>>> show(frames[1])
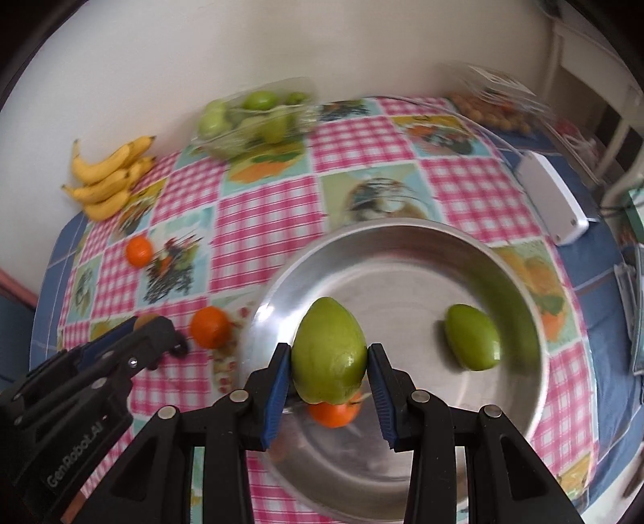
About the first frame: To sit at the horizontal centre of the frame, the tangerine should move right.
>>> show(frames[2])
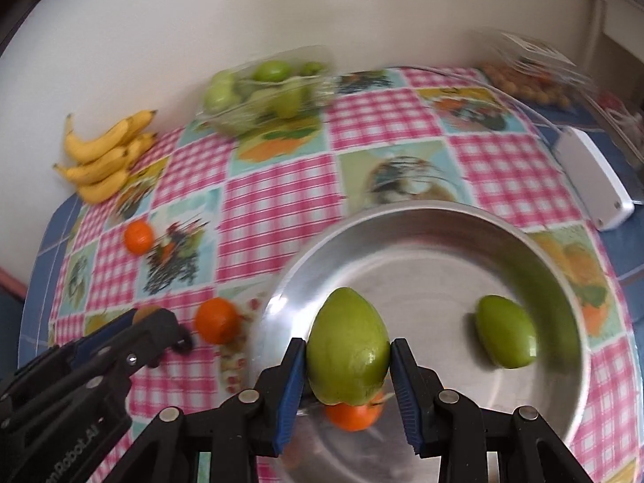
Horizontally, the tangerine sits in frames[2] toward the left.
